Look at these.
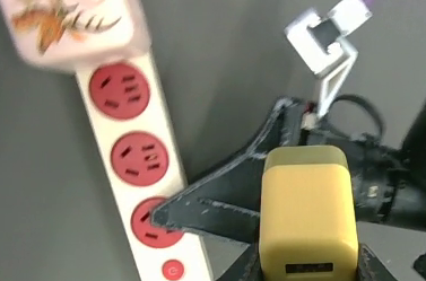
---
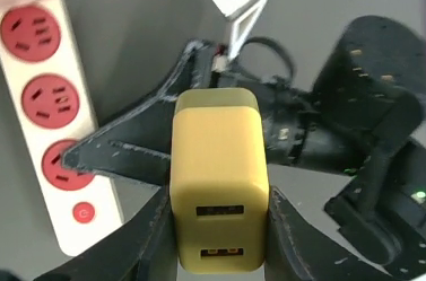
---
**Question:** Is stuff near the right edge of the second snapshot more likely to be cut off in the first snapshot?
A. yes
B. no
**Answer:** A. yes

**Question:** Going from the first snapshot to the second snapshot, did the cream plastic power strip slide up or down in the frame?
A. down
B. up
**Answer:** B. up

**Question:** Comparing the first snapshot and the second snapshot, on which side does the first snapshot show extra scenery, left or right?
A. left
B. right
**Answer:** A. left

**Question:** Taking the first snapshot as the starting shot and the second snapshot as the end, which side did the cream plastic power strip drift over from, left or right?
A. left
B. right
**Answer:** B. right

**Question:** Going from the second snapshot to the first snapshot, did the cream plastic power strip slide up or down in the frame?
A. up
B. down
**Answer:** B. down

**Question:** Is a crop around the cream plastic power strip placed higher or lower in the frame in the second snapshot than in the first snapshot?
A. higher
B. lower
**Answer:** A. higher

